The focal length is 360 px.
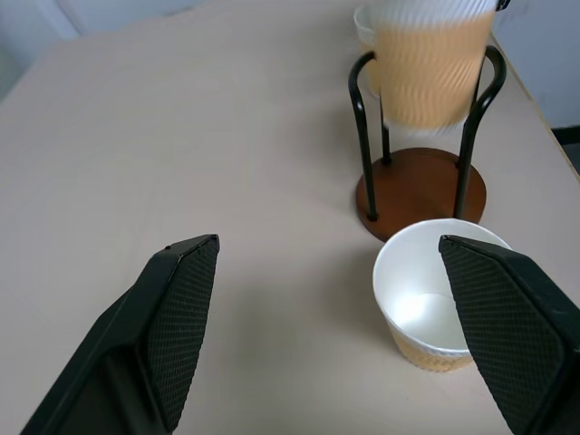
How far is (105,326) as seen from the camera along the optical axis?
62 millimetres

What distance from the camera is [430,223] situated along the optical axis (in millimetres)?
217

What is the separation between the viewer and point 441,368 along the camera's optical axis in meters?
0.23

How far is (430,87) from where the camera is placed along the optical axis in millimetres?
219

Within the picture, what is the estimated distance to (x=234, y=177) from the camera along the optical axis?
15.86 inches

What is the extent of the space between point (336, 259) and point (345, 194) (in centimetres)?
7.3

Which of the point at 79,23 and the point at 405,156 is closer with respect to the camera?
the point at 405,156

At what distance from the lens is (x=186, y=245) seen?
0.09 meters

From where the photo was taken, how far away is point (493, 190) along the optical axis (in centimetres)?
32.3

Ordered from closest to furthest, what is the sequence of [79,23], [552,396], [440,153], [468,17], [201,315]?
1. [552,396]
2. [201,315]
3. [468,17]
4. [440,153]
5. [79,23]

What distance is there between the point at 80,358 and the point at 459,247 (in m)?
0.09

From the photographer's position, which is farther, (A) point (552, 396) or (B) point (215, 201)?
(B) point (215, 201)

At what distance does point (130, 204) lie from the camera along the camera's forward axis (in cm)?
42.0

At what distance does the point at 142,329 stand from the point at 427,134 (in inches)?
9.17

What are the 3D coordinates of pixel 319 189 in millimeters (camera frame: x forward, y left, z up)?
(362, -29, 29)

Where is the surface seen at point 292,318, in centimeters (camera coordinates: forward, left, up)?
(28.7, -0.2, -8.0)

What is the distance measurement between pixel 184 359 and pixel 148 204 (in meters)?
0.37

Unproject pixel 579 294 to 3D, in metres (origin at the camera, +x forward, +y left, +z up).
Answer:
(0.258, -0.212, -0.056)

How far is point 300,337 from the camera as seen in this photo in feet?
0.91

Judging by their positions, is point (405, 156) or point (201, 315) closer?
point (201, 315)

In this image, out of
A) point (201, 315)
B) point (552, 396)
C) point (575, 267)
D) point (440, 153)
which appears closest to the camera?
point (552, 396)

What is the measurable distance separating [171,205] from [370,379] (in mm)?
276

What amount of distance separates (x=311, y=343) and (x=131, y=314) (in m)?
0.23
